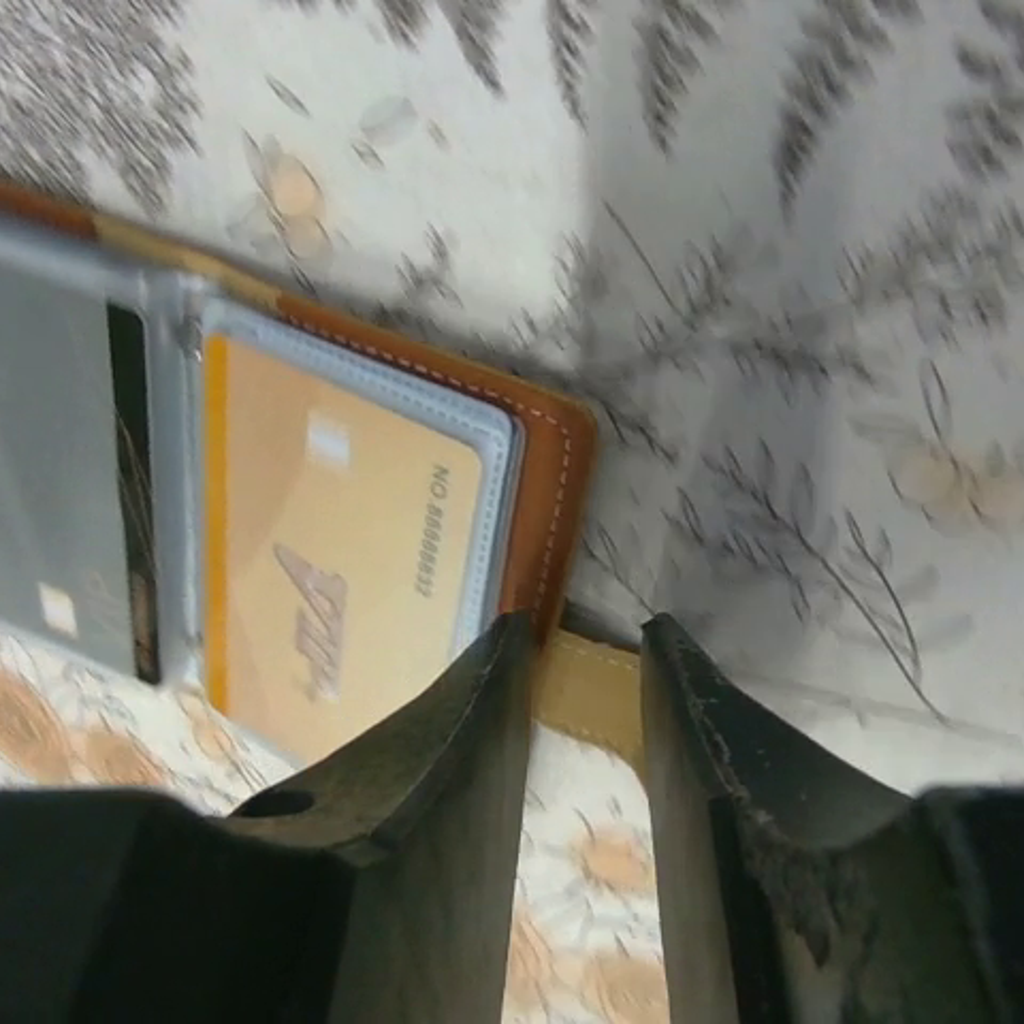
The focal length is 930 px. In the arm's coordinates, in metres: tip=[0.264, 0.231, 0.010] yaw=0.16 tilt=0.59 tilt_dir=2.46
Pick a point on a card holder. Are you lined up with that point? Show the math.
Card holder: pixel (555, 481)
Where the gripper would land: (602, 613)
Offset right in the image ~ -0.004 m
Offset up in the image ~ 0.027 m
Image right, in the arm's axes = (cos(yaw), sin(yaw)) = (cos(0.16), sin(0.16)) = (0.987, 0.159)
Image up, in the arm's axes = (-sin(yaw), cos(yaw)) = (-0.159, 0.987)
Move = offset right * image right + offset up * image up = -0.004 * (0.987, 0.159) + 0.027 * (-0.159, 0.987) = (-0.008, 0.026) m
Goal = tip + move = (0.264, 0.231) + (-0.008, 0.026) = (0.256, 0.257) m
Distance to move = sqrt((-0.008)**2 + 0.026**2) = 0.027 m
Lined up (within 0.02 m)? 0.027 >= 0.02, so no
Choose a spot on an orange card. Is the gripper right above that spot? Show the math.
Orange card: pixel (342, 560)
Where the gripper would land: (602, 613)
Offset right in the image ~ -0.043 m
Offset up in the image ~ 0.008 m
Image right, in the arm's axes = (cos(yaw), sin(yaw)) = (cos(0.16), sin(0.16)) = (0.987, 0.159)
Image up, in the arm's axes = (-sin(yaw), cos(yaw)) = (-0.159, 0.987)
Move = offset right * image right + offset up * image up = -0.043 * (0.987, 0.159) + 0.008 * (-0.159, 0.987) = (-0.044, 0.001) m
Goal = tip + move = (0.264, 0.231) + (-0.044, 0.001) = (0.220, 0.232) m
Distance to move = sqrt((-0.044)**2 + 0.001**2) = 0.044 m
Lined up (within 0.02 m)? 0.044 >= 0.02, so no
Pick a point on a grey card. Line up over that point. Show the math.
Grey card: pixel (18, 449)
Where the gripper would land: (602, 613)
Offset right in the image ~ -0.116 m
Offset up in the image ~ 0.019 m
Image right, in the arm's axes = (cos(yaw), sin(yaw)) = (cos(0.16), sin(0.16)) = (0.987, 0.159)
Image up, in the arm's axes = (-sin(yaw), cos(yaw)) = (-0.159, 0.987)
Move = offset right * image right + offset up * image up = -0.116 * (0.987, 0.159) + 0.019 * (-0.159, 0.987) = (-0.118, 0.000) m
Goal = tip + move = (0.264, 0.231) + (-0.118, 0.000) = (0.146, 0.231) m
Distance to move = sqrt((-0.118)**2 + 0.000**2) = 0.118 m
Lined up already (within 0.02 m)? 0.118 >= 0.02, so no
